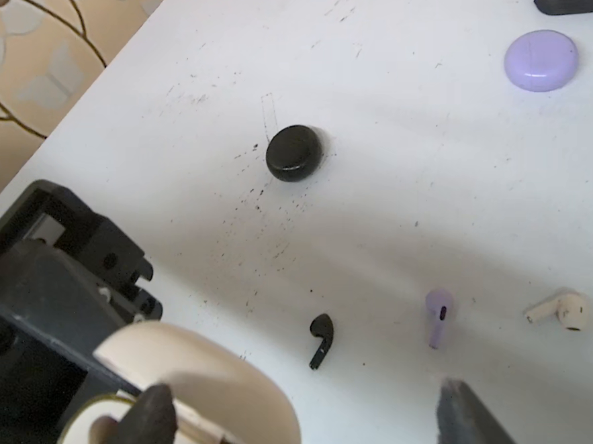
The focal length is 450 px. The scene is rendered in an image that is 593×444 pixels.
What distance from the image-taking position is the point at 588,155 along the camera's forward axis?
0.967 ft

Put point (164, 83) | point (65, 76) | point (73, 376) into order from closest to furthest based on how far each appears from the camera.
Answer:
point (73, 376), point (164, 83), point (65, 76)

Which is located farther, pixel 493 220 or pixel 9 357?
pixel 493 220

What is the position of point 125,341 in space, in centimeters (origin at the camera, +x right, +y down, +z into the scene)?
(-4.1, 2.6, 11.7)

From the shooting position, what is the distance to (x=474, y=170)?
323mm

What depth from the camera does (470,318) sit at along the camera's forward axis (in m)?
0.284

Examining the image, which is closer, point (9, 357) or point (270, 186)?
point (9, 357)

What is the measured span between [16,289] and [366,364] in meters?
0.214

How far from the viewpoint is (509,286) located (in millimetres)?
283

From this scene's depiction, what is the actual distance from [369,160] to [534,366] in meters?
0.172

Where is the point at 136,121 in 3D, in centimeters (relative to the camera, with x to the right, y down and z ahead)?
(-18.3, -11.1, 51.3)

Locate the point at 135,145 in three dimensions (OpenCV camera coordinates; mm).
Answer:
(-176, -81, 494)

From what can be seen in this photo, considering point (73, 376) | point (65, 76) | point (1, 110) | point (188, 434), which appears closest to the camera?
point (188, 434)

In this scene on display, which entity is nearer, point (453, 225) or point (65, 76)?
point (453, 225)

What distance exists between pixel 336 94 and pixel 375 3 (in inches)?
4.52

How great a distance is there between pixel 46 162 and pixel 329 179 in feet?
1.226

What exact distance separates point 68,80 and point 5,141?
112 mm

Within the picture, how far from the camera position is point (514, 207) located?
0.987 feet

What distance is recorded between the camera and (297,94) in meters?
0.428

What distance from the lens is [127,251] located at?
18.2 centimetres

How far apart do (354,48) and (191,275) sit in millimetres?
249

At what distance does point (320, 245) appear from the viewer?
0.348 meters

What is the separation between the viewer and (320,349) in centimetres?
31.0
